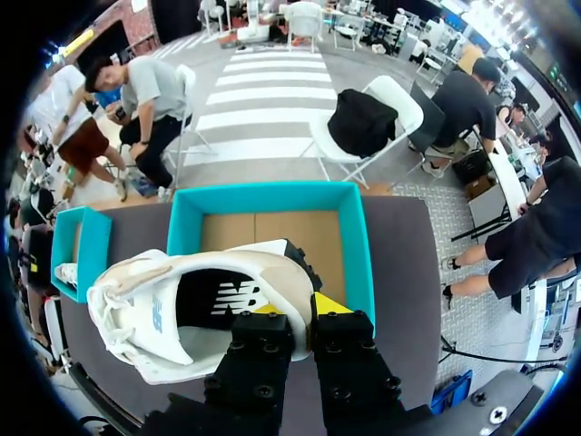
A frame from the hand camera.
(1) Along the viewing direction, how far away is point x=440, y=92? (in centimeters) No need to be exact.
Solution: 69 centimeters
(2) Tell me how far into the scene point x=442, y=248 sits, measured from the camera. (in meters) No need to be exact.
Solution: 1.33 meters
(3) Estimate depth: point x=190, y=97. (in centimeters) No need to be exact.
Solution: 83 centimeters
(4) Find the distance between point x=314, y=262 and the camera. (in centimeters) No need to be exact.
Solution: 45 centimeters
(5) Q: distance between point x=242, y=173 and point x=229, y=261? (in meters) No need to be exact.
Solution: 1.42 meters
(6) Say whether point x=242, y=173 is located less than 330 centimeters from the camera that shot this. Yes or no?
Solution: Yes
